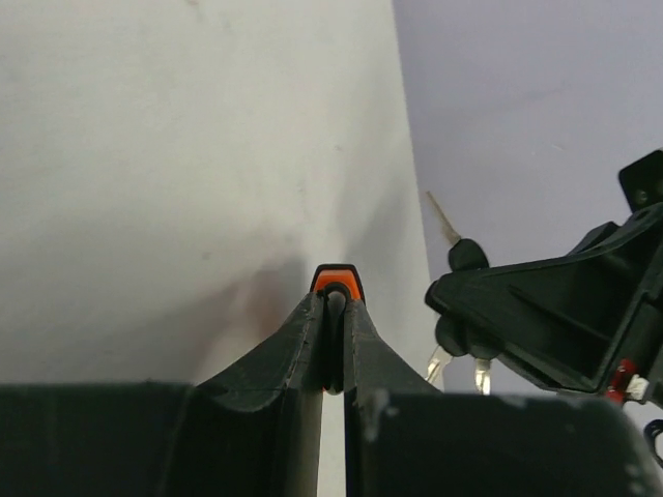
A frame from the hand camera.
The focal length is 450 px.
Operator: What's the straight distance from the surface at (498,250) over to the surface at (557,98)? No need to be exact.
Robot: 0.17 m
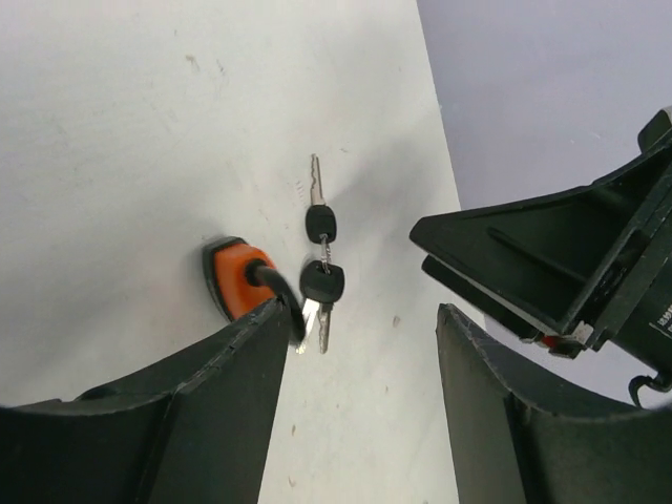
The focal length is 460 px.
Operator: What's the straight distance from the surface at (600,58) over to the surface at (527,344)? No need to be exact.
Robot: 0.34 m
